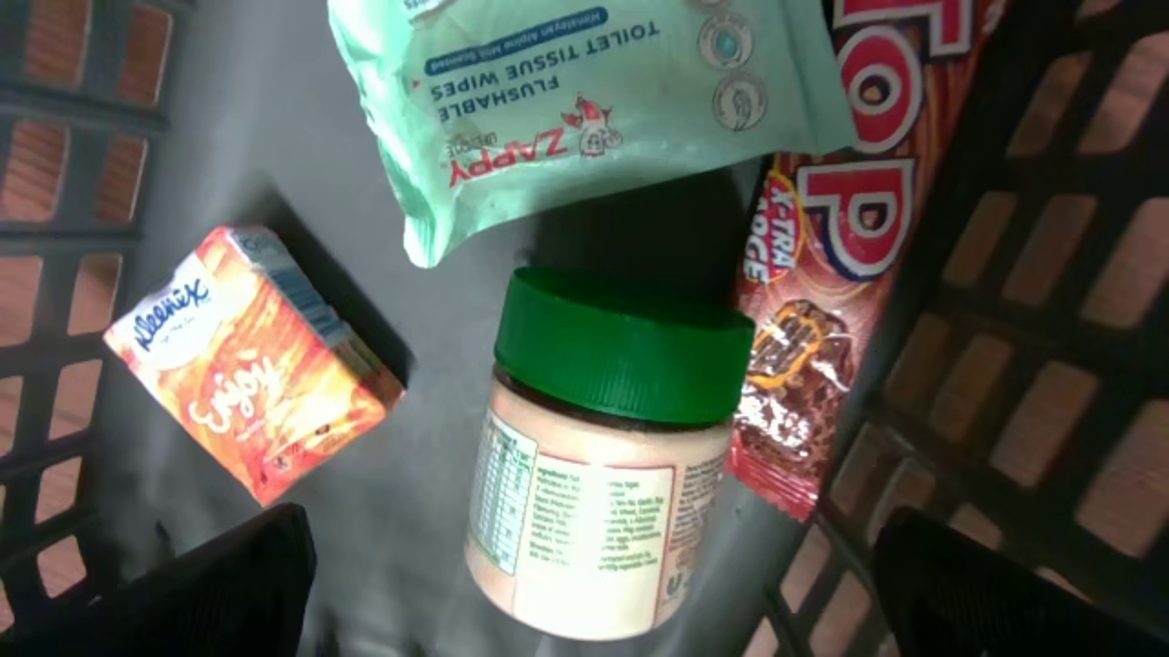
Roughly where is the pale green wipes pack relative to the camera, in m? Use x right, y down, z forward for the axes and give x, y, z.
-0.011, -0.059, 0.153
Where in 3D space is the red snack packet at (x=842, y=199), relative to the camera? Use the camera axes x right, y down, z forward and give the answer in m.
0.070, -0.036, 0.163
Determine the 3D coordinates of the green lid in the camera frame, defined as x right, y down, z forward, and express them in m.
0.010, 0.005, 0.128
